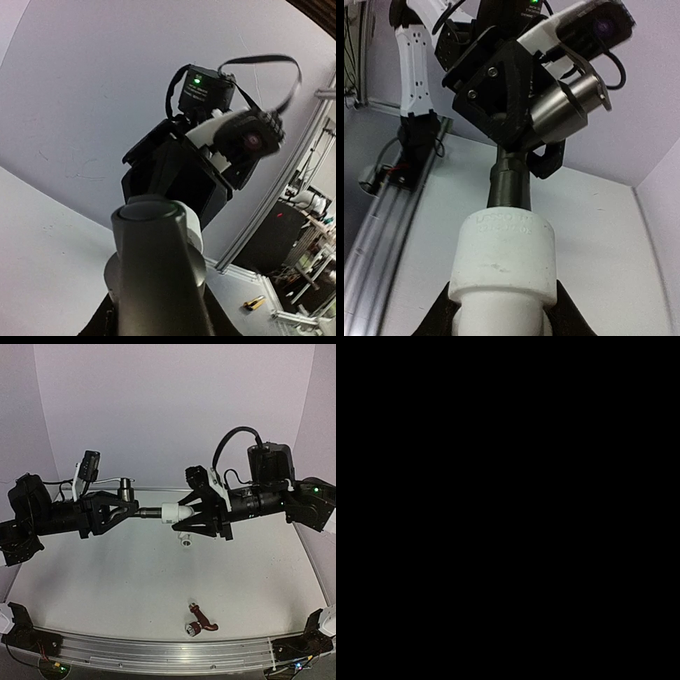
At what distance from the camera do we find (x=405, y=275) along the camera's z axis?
39.6 cm

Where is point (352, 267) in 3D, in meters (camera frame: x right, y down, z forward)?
(-0.295, 0.185, 0.355)

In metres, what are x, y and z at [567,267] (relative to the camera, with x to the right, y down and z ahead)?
(0.133, 0.235, 0.528)

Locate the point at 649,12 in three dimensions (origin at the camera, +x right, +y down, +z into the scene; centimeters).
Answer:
(36.0, -40.2, 46.6)

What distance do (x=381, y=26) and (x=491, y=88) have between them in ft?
1.943

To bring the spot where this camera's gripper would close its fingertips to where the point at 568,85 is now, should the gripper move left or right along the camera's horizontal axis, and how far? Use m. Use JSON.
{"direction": "right", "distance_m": 0.030}

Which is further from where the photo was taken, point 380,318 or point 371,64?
point 371,64

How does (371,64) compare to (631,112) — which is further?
(631,112)

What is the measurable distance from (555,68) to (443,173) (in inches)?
19.13

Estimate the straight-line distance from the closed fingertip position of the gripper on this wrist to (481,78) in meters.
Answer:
0.127

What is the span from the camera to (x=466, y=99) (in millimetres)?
155

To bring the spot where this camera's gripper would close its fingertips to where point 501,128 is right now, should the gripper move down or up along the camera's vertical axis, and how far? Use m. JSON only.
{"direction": "up", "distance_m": 0.071}

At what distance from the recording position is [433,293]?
39.1 centimetres

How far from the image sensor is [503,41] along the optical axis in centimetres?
15.8

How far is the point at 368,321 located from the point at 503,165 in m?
0.403

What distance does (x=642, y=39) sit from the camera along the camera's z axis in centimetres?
52.6

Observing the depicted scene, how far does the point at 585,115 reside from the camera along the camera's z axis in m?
0.117

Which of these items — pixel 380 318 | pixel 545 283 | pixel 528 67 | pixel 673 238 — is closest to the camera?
pixel 545 283

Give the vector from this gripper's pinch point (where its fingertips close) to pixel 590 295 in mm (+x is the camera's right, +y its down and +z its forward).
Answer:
(186, 245, 396)

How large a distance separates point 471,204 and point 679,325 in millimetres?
703

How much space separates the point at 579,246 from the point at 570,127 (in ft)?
1.761

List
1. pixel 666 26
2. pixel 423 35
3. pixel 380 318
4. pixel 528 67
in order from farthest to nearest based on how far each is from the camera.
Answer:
pixel 666 26, pixel 423 35, pixel 380 318, pixel 528 67

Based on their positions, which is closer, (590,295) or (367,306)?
(367,306)

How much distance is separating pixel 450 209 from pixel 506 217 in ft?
1.601

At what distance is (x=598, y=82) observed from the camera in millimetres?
109

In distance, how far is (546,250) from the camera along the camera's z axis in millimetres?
74

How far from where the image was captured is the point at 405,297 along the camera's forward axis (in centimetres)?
36.7
